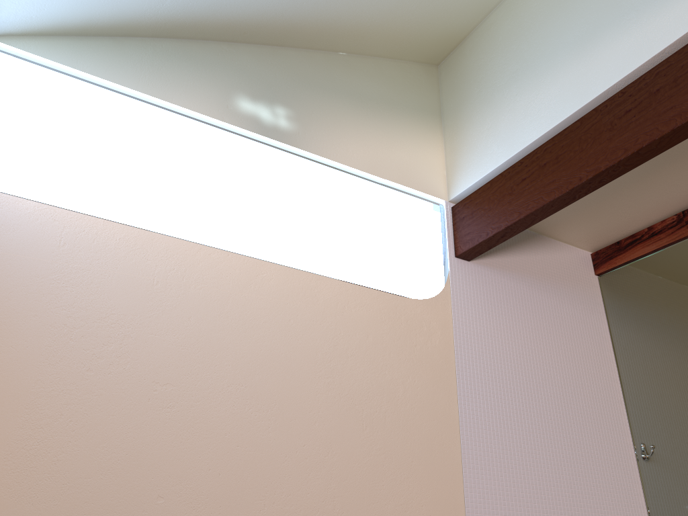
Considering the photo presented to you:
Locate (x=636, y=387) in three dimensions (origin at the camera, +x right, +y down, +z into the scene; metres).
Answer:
(1.45, 0.52, 2.95)

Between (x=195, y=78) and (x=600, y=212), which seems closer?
(x=195, y=78)

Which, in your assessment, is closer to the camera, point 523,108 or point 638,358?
point 523,108

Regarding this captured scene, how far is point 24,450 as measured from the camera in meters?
1.62

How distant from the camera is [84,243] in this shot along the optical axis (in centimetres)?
194

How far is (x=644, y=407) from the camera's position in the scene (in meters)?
2.88

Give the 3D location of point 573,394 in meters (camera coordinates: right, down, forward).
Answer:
(1.09, 0.54, 2.82)

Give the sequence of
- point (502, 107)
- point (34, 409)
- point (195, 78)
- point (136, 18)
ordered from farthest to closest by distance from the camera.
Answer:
1. point (502, 107)
2. point (195, 78)
3. point (136, 18)
4. point (34, 409)

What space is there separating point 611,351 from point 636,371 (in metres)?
0.18

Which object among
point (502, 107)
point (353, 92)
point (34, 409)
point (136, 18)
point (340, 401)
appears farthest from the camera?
point (353, 92)

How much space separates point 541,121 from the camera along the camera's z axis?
8.31 ft

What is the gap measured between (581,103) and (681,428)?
60.4 inches

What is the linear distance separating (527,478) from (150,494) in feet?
5.03

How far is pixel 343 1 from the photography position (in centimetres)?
273

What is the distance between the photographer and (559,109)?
2.46 metres

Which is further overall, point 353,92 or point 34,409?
point 353,92

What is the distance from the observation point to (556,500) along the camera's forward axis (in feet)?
8.24

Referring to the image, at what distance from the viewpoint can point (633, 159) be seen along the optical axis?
82.8 inches

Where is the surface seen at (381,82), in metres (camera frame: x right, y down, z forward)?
(0.20, -1.05, 3.15)

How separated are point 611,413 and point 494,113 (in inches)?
61.7

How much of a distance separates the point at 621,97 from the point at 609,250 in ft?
4.21

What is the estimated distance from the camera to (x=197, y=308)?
80.5 inches

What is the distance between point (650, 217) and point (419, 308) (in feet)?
4.63
